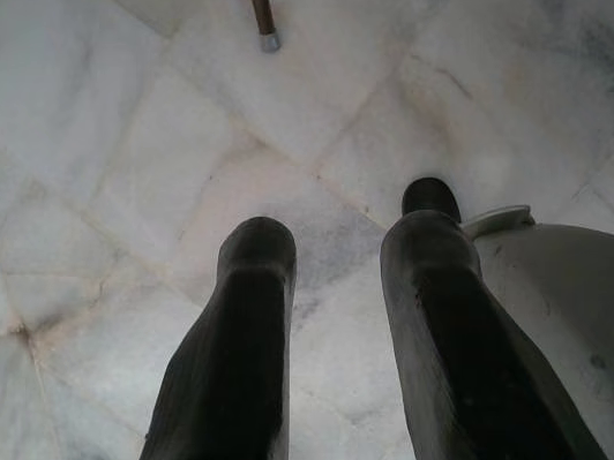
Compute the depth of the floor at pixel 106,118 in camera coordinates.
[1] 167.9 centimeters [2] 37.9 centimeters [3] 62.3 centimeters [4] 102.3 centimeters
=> [3]
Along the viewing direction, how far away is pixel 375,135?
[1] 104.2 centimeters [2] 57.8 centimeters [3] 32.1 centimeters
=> [2]
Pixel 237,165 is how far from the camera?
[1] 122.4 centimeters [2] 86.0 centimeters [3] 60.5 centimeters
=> [3]
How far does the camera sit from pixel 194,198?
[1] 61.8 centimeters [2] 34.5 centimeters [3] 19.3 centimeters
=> [1]
